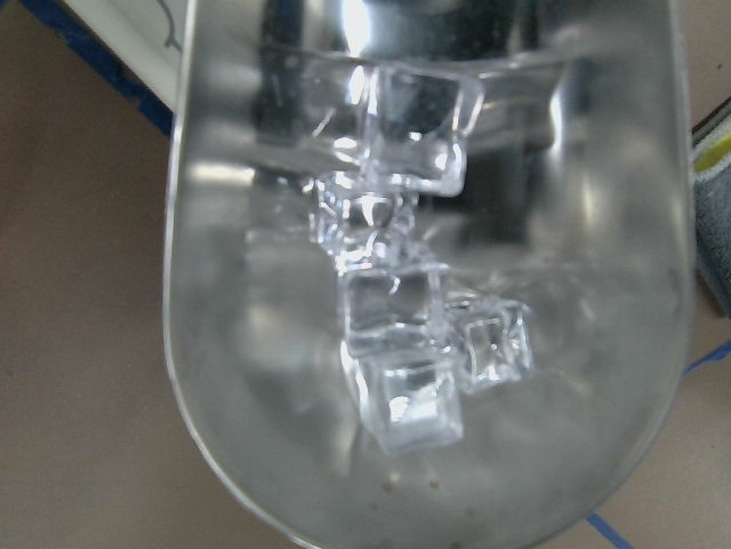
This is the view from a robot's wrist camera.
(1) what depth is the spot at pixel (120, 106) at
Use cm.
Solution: 23.0 centimetres.
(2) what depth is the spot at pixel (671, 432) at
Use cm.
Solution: 36.7 centimetres.
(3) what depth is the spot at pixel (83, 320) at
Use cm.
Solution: 27.7 centimetres.
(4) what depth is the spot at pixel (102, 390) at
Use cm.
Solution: 29.9 centimetres.
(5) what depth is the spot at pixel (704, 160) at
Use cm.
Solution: 25.8 centimetres.
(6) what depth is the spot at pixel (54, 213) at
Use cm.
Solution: 24.8 centimetres.
